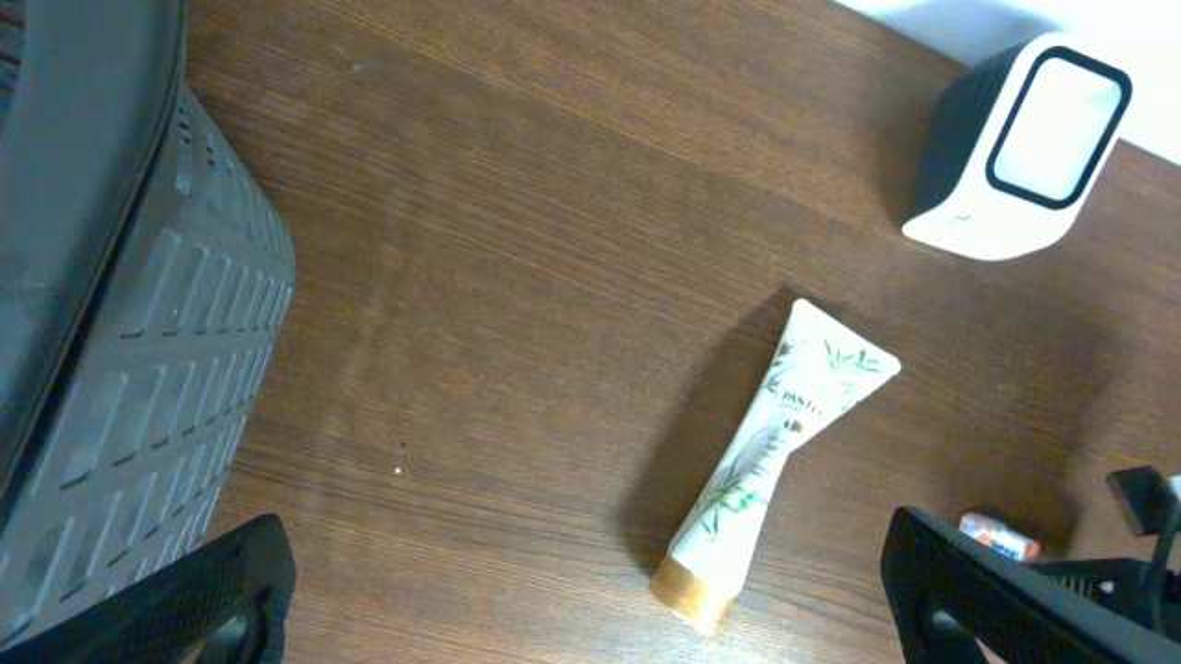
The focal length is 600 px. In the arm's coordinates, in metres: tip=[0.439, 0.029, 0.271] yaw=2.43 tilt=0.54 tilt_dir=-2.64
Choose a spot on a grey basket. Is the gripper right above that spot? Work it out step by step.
Grey basket: pixel (117, 491)
Spot straight below the gripper: (496, 407)
Offset right in the picture ≈ -0.114 m
Offset up in the picture ≈ -0.009 m
Picture right, in the arm's axes = (cos(yaw), sin(yaw)) = (cos(2.43), sin(2.43)) = (-0.757, 0.653)
Picture up, in the arm's axes = (-sin(yaw), cos(yaw)) = (-0.653, -0.757)
Move = offset right * picture right + offset up * picture up = -0.114 * (-0.757, 0.653) + (-0.009) * (-0.653, -0.757) = (0.092, -0.068) m
New position = tip + move = (0.439, 0.029) + (0.092, -0.068) = (0.531, -0.039) m
Length of the move = sqrt(0.092^2 + (-0.068)^2) = 0.114 m
Lined up (within 0.02 m)? 0.114 >= 0.02, so no
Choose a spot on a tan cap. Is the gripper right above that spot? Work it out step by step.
Tan cap: pixel (678, 589)
Spot straight below the gripper: (496, 407)
Offset right in the picture ≈ 0.107 m
Offset up in the picture ≈ -0.106 m
Picture right, in the arm's axes = (cos(yaw), sin(yaw)) = (cos(2.43), sin(2.43)) = (-0.757, 0.653)
Picture up, in the arm's axes = (-sin(yaw), cos(yaw)) = (-0.653, -0.757)
Move = offset right * picture right + offset up * picture up = 0.107 * (-0.757, 0.653) + (-0.106) * (-0.653, -0.757) = (-0.012, 0.150) m
New position = tip + move = (0.439, 0.029) + (-0.012, 0.150) = (0.427, 0.179) m
Length of the move = sqrt((-0.012)^2 + 0.150^2) = 0.150 m
Lined up (within 0.02 m)? 0.150 >= 0.02, so no
